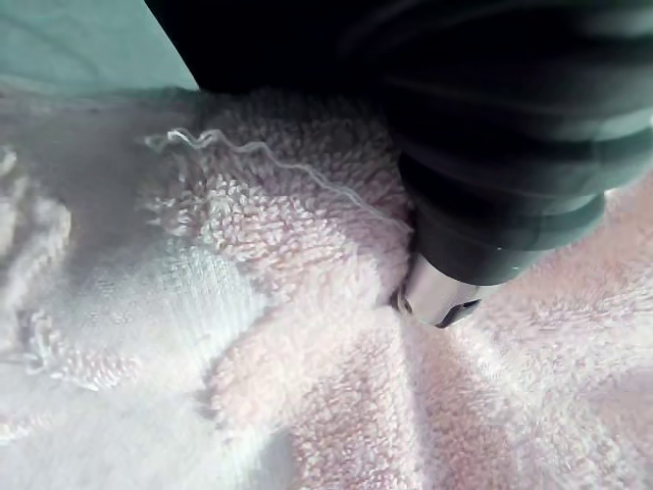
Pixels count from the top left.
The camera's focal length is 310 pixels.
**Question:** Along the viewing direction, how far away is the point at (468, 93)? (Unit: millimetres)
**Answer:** 62 millimetres

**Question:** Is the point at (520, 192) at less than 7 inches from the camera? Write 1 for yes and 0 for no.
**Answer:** 1

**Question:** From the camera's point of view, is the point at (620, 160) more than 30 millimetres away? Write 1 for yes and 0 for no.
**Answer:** 1

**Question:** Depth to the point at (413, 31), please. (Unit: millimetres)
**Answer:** 59 millimetres

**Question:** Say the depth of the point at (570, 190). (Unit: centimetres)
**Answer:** 6.6 centimetres

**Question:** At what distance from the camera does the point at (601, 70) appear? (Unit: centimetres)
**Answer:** 5.2 centimetres

